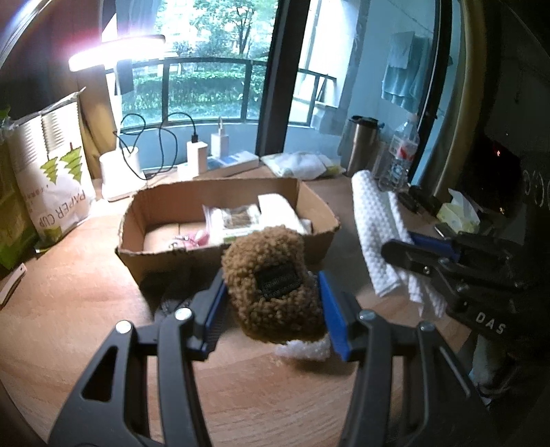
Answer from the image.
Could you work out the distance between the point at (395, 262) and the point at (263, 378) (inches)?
approximately 6.2 inches
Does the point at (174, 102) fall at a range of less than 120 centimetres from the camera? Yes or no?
yes
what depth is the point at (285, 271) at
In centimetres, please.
approximately 10.8 centimetres
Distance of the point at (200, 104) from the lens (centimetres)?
approximately 52.7 centimetres
